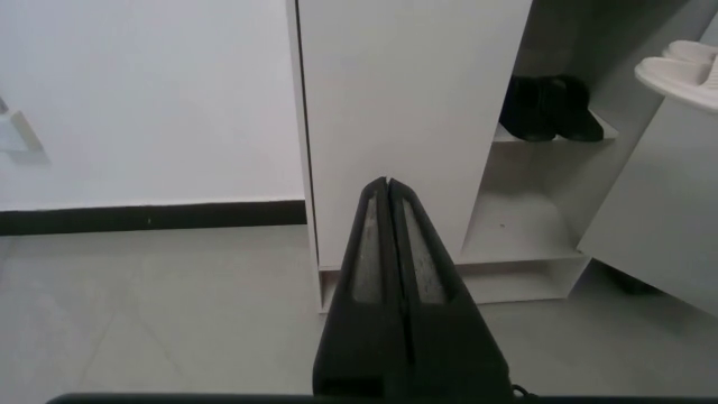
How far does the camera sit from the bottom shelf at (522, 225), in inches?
26.8in
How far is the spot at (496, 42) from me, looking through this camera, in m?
0.377m
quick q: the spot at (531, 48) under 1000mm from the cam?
yes
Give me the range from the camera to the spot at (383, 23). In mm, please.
351mm
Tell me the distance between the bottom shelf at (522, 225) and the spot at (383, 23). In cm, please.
48.3cm
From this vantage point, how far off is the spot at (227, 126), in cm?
69.0cm
